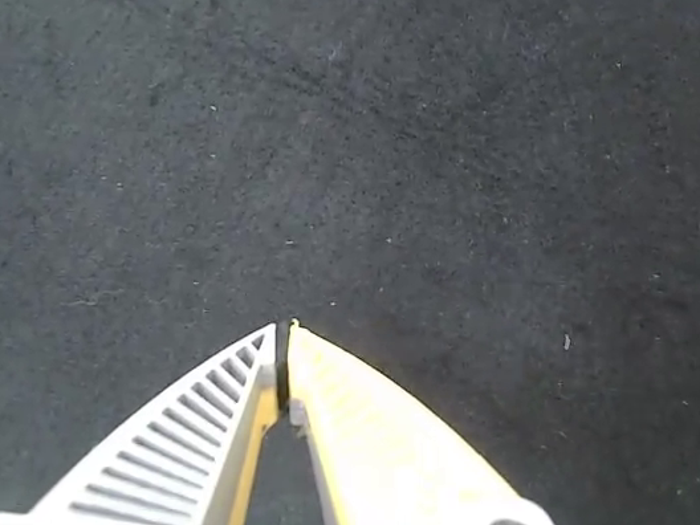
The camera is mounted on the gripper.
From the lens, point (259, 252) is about 20.2 centimetres away.
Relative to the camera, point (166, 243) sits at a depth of 20.1 centimetres.
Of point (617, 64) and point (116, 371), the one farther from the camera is point (617, 64).
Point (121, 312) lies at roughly 19.2 centimetres from the camera.
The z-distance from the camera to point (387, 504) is 8.1 centimetres.
